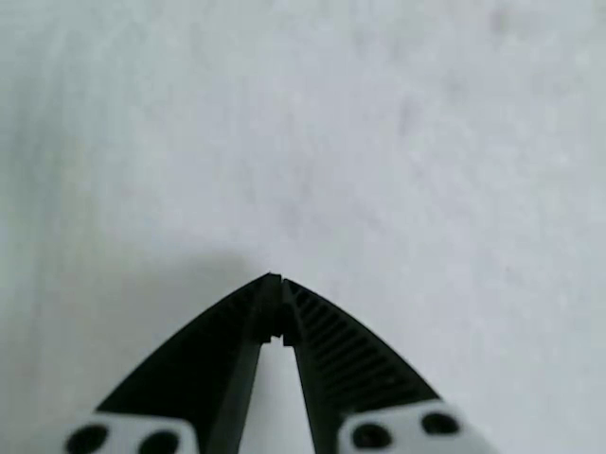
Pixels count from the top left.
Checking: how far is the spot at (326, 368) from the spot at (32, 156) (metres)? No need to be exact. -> About 0.13 m.
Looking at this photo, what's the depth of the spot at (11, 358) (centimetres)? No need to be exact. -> About 14 cm.
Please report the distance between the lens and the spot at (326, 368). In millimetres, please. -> About 94 mm.
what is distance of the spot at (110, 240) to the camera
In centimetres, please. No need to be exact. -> About 15 cm.
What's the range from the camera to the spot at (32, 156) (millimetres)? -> About 150 mm.
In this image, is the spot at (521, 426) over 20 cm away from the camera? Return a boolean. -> False
